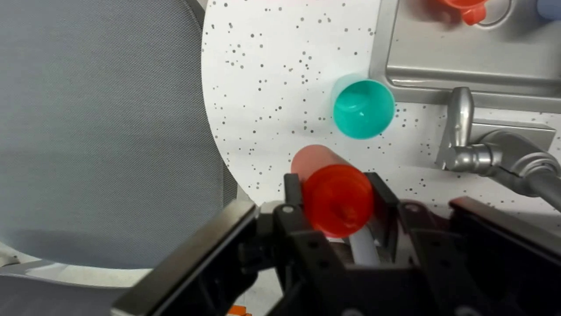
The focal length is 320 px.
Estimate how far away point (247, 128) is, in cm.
33.9
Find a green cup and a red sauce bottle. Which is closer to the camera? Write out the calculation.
Green cup: at (363, 109), depth ≈ 25.4 cm
Red sauce bottle: at (338, 208), depth ≈ 15.2 cm
Comparison: 15.2 < 25.4
Answer: red sauce bottle
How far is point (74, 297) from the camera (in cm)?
53.0
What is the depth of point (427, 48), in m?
0.350
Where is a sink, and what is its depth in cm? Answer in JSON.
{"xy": [384, 39], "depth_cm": 28.6}
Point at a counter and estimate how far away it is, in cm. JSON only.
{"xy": [281, 52], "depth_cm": 30.6}
